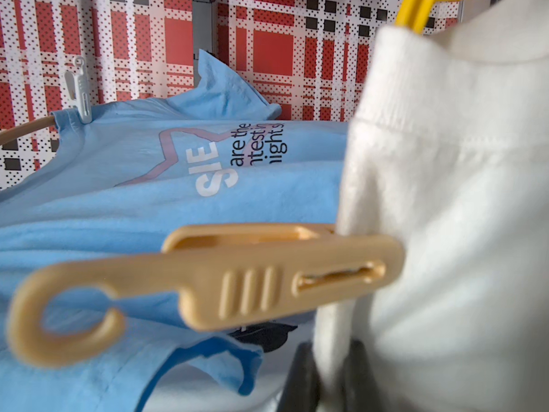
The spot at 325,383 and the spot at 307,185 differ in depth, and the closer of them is the spot at 325,383.
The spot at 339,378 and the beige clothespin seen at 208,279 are 4 cm apart.
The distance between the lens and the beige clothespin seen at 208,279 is 7 cm.
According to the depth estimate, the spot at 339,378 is 8 cm from the camera.
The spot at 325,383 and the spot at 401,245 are 4 cm apart.
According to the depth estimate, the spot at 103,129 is 42 cm from the camera.
